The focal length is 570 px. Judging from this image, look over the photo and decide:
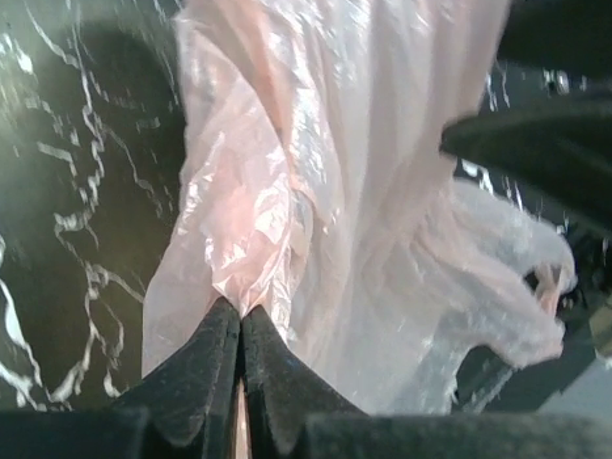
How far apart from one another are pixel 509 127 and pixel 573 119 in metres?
0.019

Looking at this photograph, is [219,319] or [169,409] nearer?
[169,409]

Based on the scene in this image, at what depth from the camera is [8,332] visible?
26.3 cm

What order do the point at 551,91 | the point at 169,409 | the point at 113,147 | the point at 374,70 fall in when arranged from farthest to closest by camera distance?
the point at 551,91 → the point at 113,147 → the point at 374,70 → the point at 169,409

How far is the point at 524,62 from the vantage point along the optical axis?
249 mm

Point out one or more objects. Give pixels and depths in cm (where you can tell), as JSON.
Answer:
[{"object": "film", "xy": [240, 312]}, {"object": "bag", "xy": [333, 140], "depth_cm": 18.2}]

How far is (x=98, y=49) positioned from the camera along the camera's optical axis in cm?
28.5

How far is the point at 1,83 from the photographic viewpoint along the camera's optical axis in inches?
10.18

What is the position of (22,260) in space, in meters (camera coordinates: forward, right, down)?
(0.266, -0.140, 0.015)

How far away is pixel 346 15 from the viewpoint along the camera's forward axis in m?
0.190

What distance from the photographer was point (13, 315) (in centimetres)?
26.4

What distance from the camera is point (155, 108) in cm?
30.5

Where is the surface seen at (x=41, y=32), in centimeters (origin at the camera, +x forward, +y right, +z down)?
(26.9, -13.1, -9.8)

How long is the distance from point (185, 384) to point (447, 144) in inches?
5.93

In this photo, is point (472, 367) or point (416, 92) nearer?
point (416, 92)

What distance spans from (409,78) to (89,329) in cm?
20.0

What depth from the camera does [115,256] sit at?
0.294 meters

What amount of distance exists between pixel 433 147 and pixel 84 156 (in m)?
0.172
